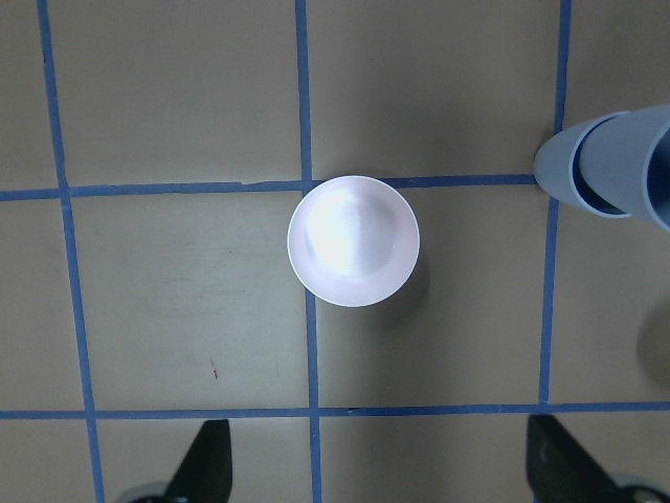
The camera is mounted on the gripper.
**How far does the camera sit from the surface at column 98, row 208?**
47.9 cm

**depth from camera for the surface at column 425, row 209**
47.4 cm

**The surface at column 192, row 479 is it farther from camera than the surface at column 213, row 55? True or false?**
False

**Work out how far the surface at column 30, row 372 is from the surface at column 213, row 55.**
37.8 cm

**The surface at column 12, row 340 — depth?**
50.5 cm

**Can you tell how far the surface at column 30, row 372 is from the camera?**
51.1 cm

**please estimate depth for the surface at column 498, row 419**
51.0 cm

